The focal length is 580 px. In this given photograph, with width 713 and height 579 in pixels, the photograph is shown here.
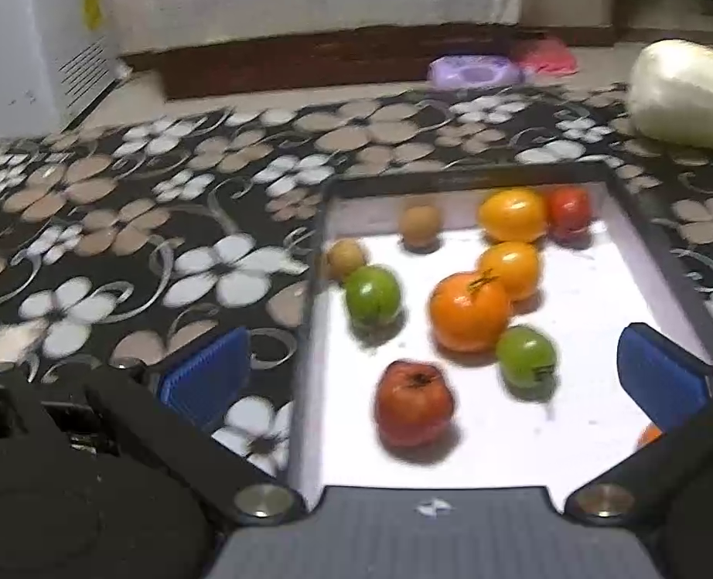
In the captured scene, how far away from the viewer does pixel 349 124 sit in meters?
0.49

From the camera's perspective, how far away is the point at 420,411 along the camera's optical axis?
218 mm

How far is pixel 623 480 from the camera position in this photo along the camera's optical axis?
0.211ft

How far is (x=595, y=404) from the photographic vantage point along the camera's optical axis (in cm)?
24.0

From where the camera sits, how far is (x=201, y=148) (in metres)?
0.48

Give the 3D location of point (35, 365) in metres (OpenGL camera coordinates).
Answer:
(-0.181, -0.049, -0.289)

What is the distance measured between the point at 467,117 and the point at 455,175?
180mm

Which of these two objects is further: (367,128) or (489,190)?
(367,128)

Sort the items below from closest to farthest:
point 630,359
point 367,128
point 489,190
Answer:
point 630,359, point 489,190, point 367,128

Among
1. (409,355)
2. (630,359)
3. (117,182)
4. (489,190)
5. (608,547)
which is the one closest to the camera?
(608,547)

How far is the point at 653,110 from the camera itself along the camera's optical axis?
0.39 meters

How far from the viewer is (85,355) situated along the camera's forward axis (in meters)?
0.29

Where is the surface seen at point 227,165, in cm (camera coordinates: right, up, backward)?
(-10.5, 9.6, -45.1)

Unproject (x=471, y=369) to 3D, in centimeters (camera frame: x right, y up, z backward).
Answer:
(5.3, -3.8, -26.7)

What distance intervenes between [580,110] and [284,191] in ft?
0.94

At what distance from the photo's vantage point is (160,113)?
5.685 ft

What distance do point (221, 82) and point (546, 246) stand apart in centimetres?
166.4

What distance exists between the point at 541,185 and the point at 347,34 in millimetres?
1499

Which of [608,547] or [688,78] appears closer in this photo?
[608,547]

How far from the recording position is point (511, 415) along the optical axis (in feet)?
0.80

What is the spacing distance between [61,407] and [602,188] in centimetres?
32.3

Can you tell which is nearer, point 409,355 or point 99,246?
point 409,355

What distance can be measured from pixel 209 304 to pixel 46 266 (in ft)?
0.46
